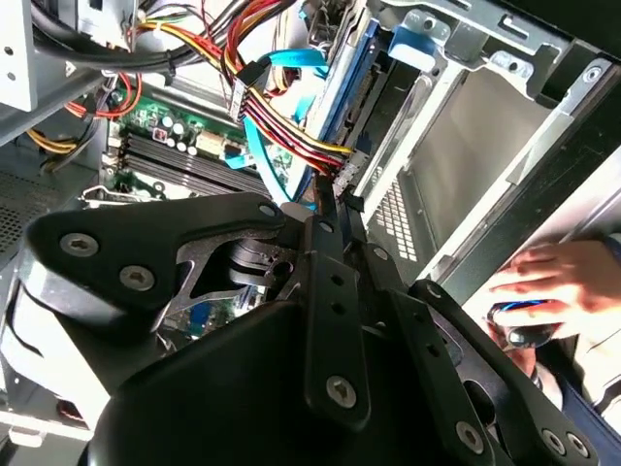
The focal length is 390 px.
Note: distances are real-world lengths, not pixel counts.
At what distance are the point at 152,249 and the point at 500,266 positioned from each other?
0.158m

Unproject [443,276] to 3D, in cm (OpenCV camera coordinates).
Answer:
(6.6, 2.2, 18.7)

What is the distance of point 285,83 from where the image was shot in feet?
0.836

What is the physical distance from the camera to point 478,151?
0.749 ft

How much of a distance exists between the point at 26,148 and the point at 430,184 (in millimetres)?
354

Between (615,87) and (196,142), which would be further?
(196,142)

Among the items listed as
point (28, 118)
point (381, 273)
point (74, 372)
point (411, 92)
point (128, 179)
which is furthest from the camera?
point (128, 179)

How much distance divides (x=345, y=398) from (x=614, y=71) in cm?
14.3

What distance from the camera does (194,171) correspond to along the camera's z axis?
13.10 inches

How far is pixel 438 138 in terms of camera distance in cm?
29.2

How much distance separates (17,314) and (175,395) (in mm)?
41

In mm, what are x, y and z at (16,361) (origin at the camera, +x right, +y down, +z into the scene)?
(-64, 29, 83)

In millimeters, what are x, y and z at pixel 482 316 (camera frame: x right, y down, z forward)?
(201, 99, 442)

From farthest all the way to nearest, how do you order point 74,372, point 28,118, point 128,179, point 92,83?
point 128,179 > point 92,83 > point 28,118 > point 74,372

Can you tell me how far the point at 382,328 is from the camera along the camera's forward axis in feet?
0.315

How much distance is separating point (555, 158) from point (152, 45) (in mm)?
248

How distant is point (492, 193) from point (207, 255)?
12.5 centimetres

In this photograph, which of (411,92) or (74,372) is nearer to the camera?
(74,372)

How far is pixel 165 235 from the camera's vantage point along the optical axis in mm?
84

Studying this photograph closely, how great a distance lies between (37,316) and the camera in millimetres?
70

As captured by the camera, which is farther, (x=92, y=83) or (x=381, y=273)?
(x=92, y=83)

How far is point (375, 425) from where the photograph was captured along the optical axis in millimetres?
68

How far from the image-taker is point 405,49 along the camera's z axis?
13.5 cm
